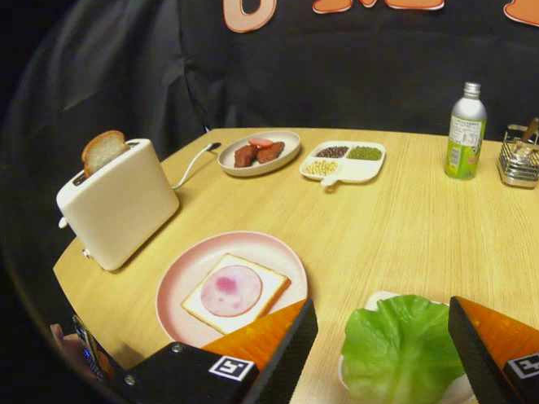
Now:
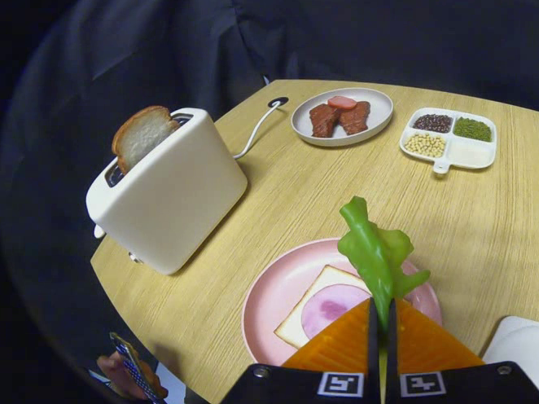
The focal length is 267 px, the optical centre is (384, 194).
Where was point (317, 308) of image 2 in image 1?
[214, 283]
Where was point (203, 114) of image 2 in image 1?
[147, 142]
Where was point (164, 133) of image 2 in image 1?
[119, 152]
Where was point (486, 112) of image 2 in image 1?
[383, 140]
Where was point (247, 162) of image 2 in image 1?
[181, 191]
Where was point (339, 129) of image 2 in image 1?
[256, 163]
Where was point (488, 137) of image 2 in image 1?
[377, 157]
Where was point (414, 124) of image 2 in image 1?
[316, 154]
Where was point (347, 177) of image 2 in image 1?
[255, 197]
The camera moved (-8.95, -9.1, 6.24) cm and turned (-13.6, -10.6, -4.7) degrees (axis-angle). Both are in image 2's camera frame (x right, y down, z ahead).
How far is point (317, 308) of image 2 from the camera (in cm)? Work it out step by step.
In image 1: (214, 283)
Lens distortion: too large to triangulate
Depth ≈ 23.8 cm
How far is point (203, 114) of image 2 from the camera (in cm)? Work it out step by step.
In image 1: (147, 142)
Lens distortion: too large to triangulate
Depth ≈ 28.0 cm
